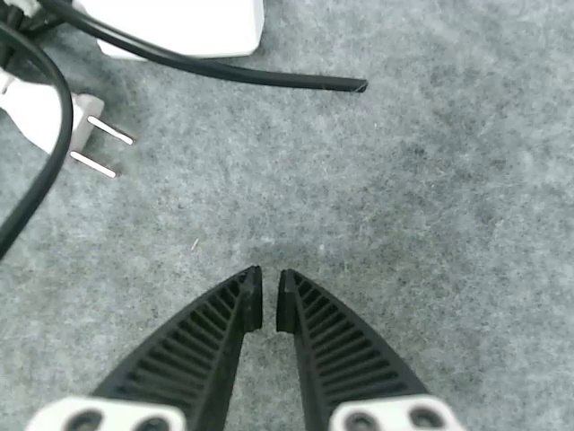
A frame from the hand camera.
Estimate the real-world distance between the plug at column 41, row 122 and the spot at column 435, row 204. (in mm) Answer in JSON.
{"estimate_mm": 132}
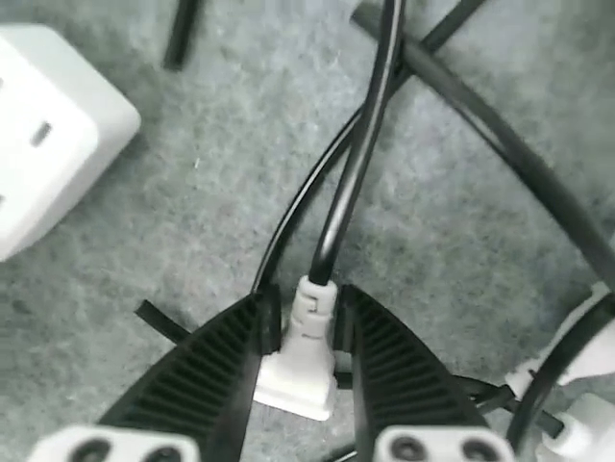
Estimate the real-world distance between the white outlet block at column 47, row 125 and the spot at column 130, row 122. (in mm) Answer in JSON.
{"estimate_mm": 17}
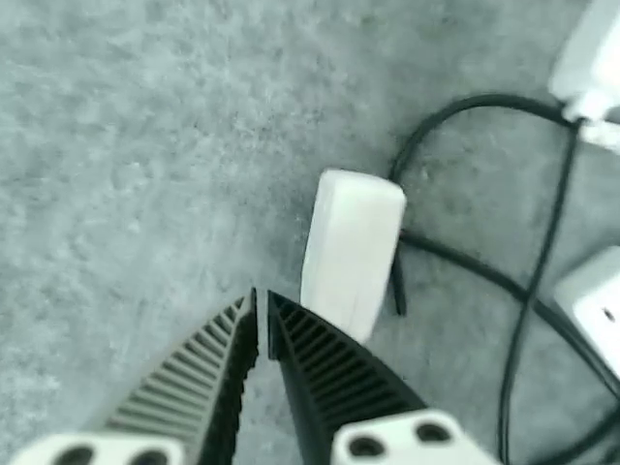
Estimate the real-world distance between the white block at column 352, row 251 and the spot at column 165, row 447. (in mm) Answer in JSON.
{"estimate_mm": 81}
